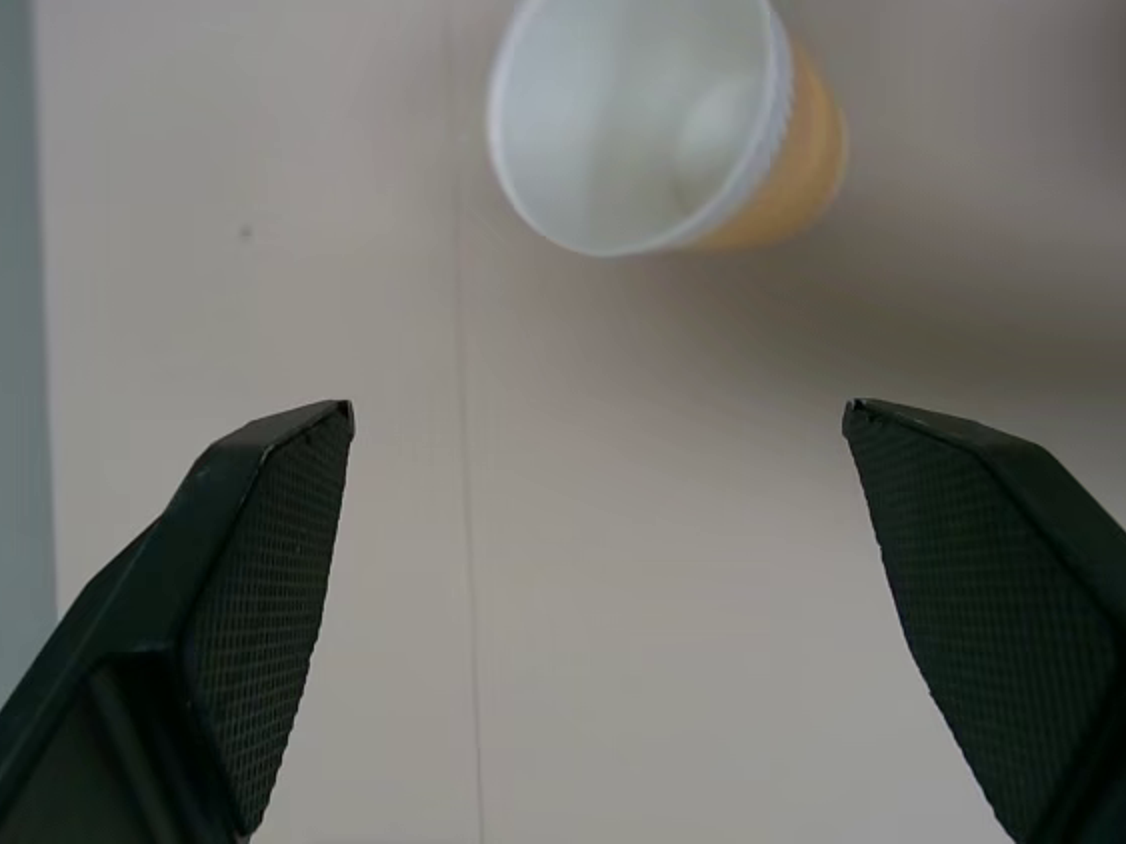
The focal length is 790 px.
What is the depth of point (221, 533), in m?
0.066
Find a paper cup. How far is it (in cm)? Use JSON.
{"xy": [663, 119], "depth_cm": 23.7}
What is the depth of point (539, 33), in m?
0.196
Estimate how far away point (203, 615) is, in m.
0.062
